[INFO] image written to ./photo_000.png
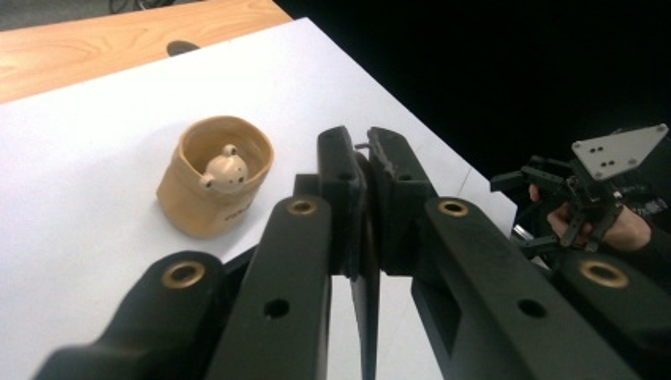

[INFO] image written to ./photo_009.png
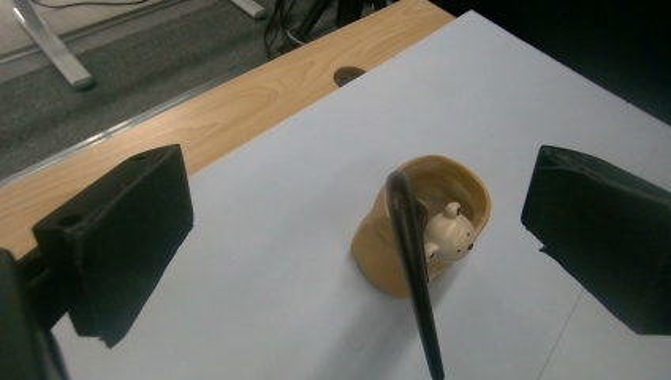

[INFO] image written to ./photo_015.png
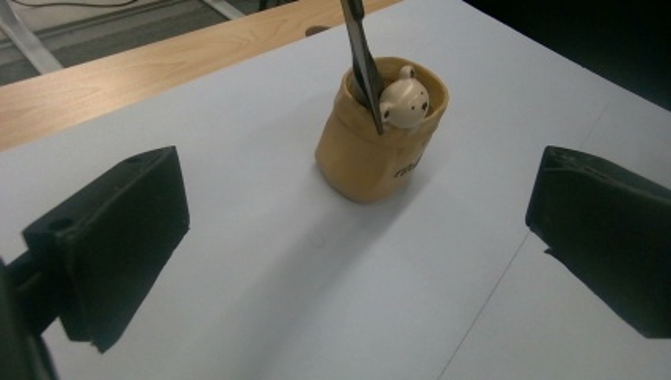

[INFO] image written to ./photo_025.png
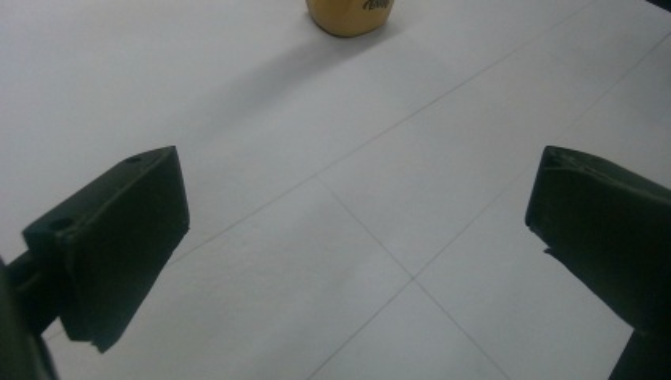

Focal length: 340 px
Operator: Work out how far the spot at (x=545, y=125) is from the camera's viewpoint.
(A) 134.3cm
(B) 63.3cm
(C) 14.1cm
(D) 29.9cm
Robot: (D) 29.9cm
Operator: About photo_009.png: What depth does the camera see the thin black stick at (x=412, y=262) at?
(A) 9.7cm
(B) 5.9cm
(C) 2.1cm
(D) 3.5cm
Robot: (A) 9.7cm
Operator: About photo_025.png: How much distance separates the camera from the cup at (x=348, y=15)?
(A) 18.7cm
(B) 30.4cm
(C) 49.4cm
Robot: (B) 30.4cm
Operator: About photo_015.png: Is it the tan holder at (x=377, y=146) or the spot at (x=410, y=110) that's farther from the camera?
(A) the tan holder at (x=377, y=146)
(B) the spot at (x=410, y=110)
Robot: (A) the tan holder at (x=377, y=146)
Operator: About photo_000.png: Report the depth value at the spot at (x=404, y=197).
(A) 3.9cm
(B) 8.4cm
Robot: (B) 8.4cm
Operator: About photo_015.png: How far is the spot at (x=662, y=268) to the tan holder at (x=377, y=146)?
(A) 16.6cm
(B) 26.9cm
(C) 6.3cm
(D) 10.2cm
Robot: (A) 16.6cm
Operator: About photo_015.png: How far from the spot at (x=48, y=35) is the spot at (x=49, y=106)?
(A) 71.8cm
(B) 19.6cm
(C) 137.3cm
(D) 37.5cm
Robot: (C) 137.3cm
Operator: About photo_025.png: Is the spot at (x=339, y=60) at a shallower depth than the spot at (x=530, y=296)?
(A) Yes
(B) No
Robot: (B) No
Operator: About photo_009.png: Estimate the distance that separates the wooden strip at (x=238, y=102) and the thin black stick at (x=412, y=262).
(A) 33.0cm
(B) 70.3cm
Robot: (A) 33.0cm
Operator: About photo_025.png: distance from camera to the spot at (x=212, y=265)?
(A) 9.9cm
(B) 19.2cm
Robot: (B) 19.2cm
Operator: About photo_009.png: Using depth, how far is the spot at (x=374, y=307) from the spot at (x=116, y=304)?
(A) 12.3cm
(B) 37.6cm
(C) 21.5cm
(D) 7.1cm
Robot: (C) 21.5cm
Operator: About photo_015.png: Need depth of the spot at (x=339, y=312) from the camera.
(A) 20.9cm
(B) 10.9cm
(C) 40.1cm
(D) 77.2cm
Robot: (A) 20.9cm
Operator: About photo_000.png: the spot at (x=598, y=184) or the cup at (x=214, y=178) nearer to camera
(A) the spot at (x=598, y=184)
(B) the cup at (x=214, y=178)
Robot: (B) the cup at (x=214, y=178)
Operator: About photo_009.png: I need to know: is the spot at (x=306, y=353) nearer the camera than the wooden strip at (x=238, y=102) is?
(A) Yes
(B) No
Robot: (A) Yes
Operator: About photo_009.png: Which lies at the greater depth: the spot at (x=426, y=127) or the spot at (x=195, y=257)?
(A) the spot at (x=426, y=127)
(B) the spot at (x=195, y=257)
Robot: (A) the spot at (x=426, y=127)
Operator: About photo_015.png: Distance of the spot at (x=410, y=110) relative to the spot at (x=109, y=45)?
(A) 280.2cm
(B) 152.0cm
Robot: (B) 152.0cm
